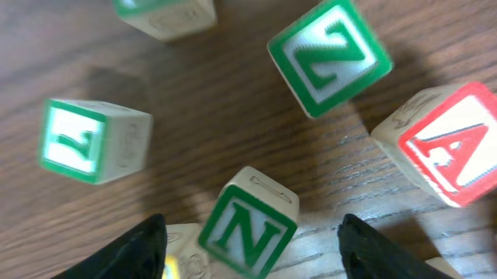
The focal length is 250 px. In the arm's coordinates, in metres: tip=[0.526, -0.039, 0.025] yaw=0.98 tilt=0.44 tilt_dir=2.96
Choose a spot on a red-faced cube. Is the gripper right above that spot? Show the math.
Red-faced cube: at (436, 136)
Going straight down, the gripper lands at: (247, 228)
Gap right in the picture ≈ 0.060 m
Gap up in the picture ≈ 0.036 m
Picture right, in the arm's axes = (cos(yaw), sin(yaw)) = (cos(0.98), sin(0.98)) = (0.557, 0.830)
Picture up, in the arm's axes = (-sin(yaw), cos(yaw)) = (-0.830, 0.557)
Move = gap right × picture right + gap up × picture up = 0.060 × (0.557, 0.830) + 0.036 × (-0.830, 0.557) = (0.004, 0.070) m
New position = tip + move = (0.526, -0.039) + (0.004, 0.070) = (0.530, 0.031) m
Length of the move = √(0.004² + 0.070²) = 0.070 m
Lined up (within 0.02 m)? 0.070 ≥ 0.02, so no
